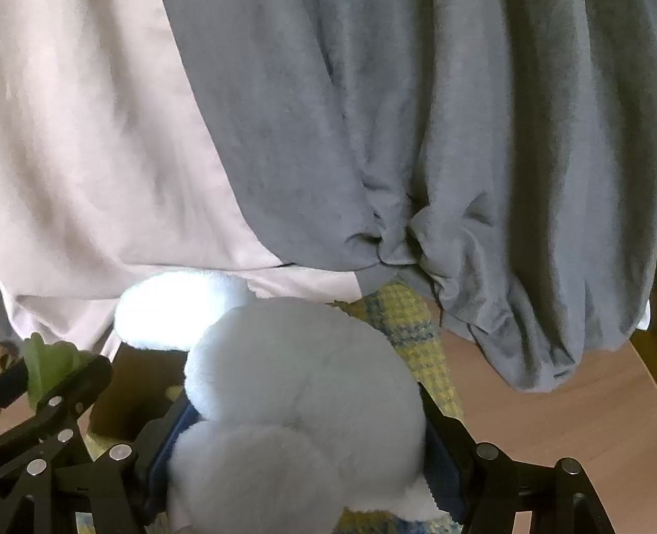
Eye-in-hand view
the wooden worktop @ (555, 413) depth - 32.5 centimeters
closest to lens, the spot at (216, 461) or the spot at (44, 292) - the spot at (216, 461)
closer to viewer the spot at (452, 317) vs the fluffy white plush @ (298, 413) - the fluffy white plush @ (298, 413)
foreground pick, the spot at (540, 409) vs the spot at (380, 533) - the spot at (380, 533)
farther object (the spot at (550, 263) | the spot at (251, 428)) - the spot at (550, 263)
